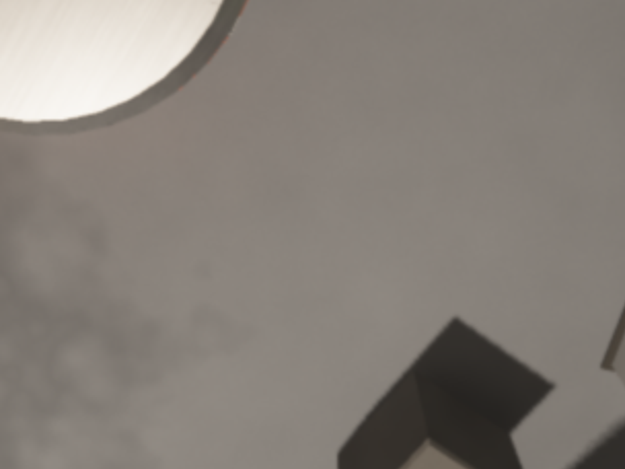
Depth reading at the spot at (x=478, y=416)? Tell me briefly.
23.1 cm or so.
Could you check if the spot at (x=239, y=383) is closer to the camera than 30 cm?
yes
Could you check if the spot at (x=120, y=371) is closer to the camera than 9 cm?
no
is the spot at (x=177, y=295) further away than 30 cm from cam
no
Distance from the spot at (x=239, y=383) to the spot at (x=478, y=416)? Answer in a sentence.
I get 5.7 cm.
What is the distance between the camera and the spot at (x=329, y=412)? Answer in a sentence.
It's about 23.3 cm away.
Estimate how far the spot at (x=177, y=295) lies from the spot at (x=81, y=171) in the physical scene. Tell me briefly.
Best guess: 3.7 cm.
